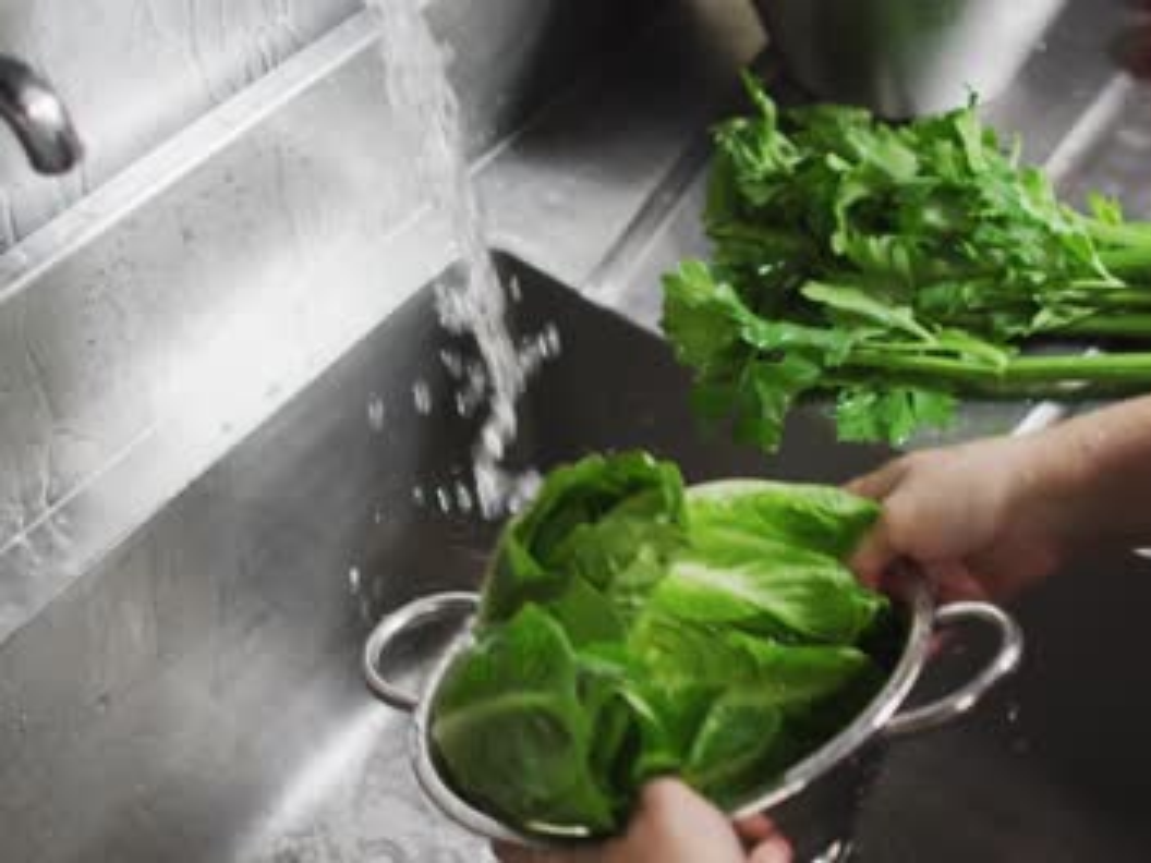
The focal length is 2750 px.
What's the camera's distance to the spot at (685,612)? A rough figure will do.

approximately 1.1 m

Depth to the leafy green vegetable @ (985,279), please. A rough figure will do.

approximately 1.4 m

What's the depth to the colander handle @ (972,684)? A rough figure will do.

approximately 1.1 m

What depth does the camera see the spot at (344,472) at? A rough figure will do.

approximately 1.5 m

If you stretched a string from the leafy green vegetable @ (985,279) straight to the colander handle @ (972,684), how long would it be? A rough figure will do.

approximately 0.3 m

